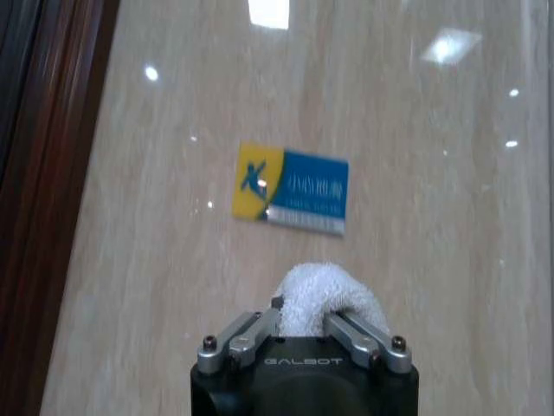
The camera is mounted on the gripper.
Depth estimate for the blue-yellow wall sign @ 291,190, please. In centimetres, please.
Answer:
The depth is 31.1 cm.
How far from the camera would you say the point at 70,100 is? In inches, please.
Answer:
About 11.8 in from the camera.
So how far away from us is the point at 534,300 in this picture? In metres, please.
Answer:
About 0.303 m.
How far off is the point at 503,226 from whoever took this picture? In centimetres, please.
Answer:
Depth: 31.3 cm.
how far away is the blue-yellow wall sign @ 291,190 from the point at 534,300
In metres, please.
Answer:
I'd say 0.278 m.
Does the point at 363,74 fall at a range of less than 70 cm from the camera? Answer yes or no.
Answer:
yes
